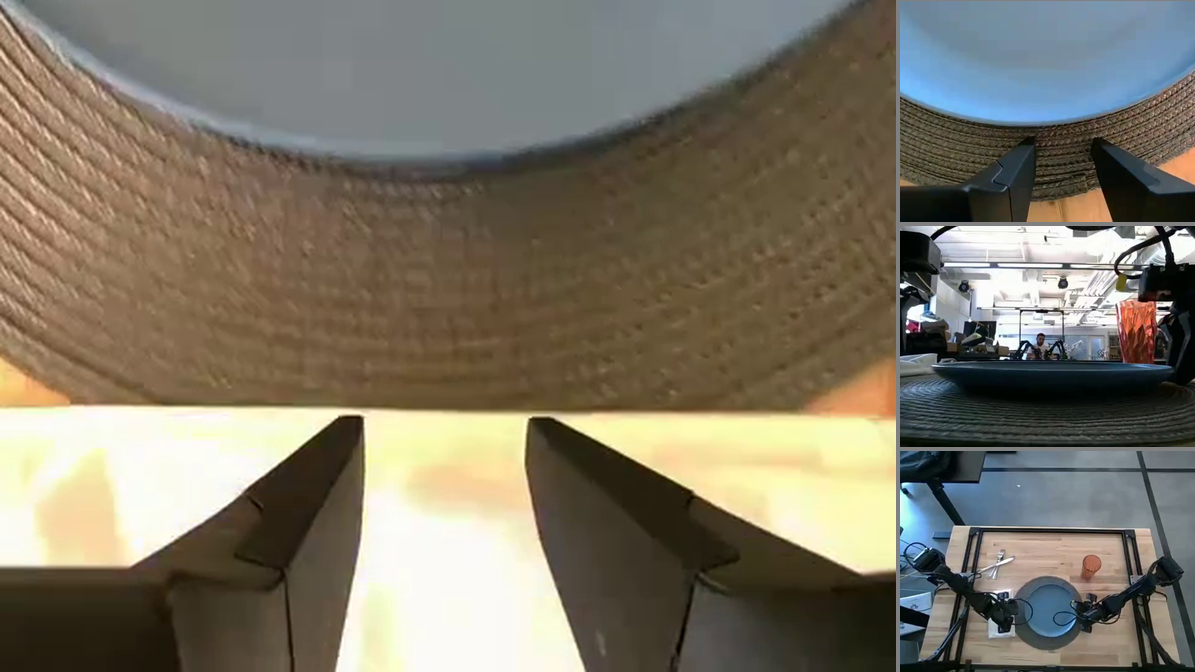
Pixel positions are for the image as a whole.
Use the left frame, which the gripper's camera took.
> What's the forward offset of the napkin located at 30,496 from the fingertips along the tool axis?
That'd be 0.025m.
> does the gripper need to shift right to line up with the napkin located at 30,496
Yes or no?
no
